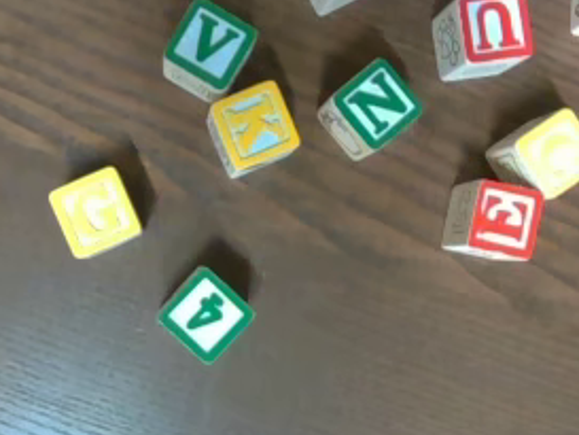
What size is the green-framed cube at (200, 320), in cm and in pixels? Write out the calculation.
Real span ≈ 3.1 cm
Opposite edges: (181, 342), (231, 287)
Span in the image = sqrt((231 - 181)^2 + (342 - 287)^2) = 74 px
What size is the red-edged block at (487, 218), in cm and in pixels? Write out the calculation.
Real span ≈ 3.7 cm
Opposite edges: (450, 211), (537, 229)
Span in the image = sqrt((537 - 450)^2 + (229 - 211)^2) = 89 px
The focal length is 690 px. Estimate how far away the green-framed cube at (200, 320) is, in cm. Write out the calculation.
Distance = focal length * real span / span in the image = 690 * 3.1 / 74 = 28.9 cm
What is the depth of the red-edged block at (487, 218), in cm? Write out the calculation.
Distance = focal length * real span / span in the image = 690 * 3.7 / 89 = 28.7 cm
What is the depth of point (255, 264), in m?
0.319
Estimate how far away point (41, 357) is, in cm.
31.5
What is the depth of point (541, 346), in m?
0.326
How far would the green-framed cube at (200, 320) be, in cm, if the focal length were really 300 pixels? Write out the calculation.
Distance = focal length * real span / span in the image = 300 * 3.1 / 74 = 12.6 cm
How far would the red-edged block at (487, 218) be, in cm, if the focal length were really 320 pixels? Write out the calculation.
Distance = focal length * real span / span in the image = 320 * 3.7 / 89 = 13.3 cm
